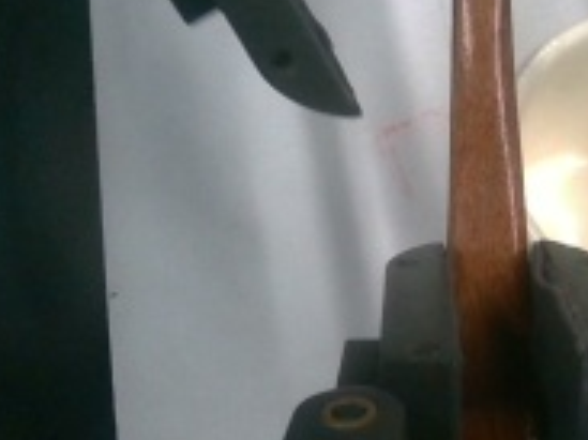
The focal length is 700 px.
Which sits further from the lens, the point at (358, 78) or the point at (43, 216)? point at (43, 216)
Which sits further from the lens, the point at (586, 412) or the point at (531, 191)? point at (531, 191)
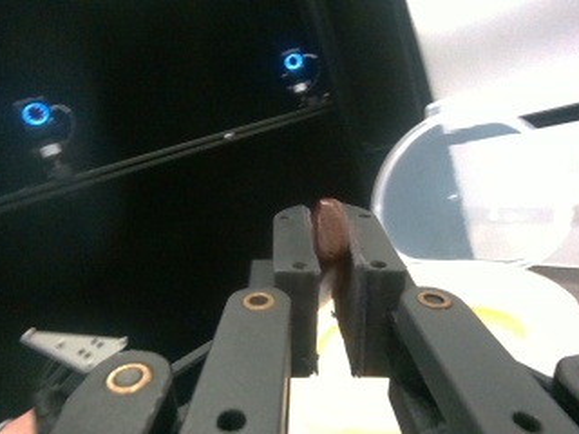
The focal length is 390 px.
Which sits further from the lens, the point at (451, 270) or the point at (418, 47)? point at (418, 47)
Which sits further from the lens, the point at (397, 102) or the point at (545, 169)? point at (397, 102)
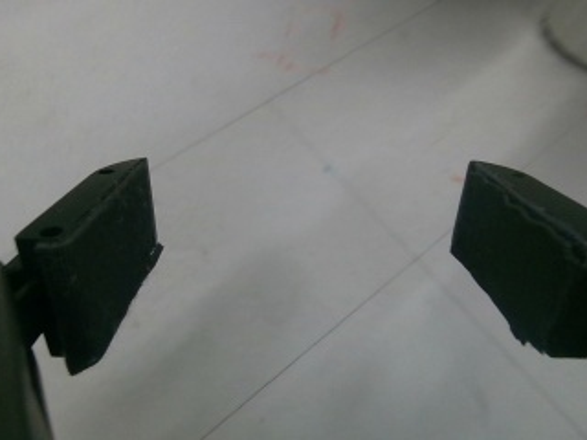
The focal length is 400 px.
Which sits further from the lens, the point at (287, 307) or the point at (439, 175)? point at (439, 175)
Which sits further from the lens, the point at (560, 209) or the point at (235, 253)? point at (235, 253)
